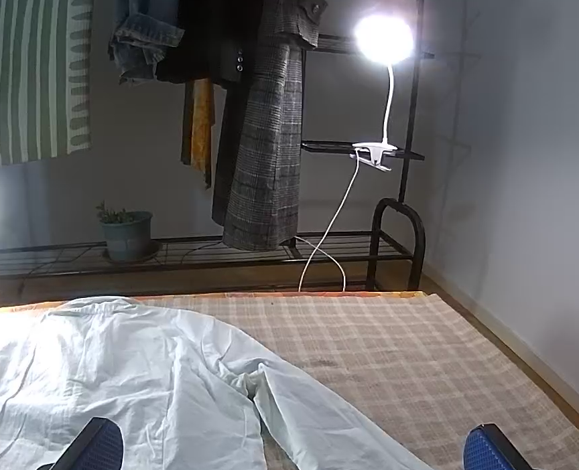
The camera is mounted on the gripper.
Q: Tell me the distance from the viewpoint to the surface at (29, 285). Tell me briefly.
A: Roughly 97.4 centimetres.
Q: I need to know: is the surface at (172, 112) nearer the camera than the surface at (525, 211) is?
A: no
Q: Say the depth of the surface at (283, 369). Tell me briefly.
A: Depth: 48.0 centimetres.
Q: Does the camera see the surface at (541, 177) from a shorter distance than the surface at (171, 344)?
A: no
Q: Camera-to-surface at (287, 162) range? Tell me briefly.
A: 96.0 centimetres or so.
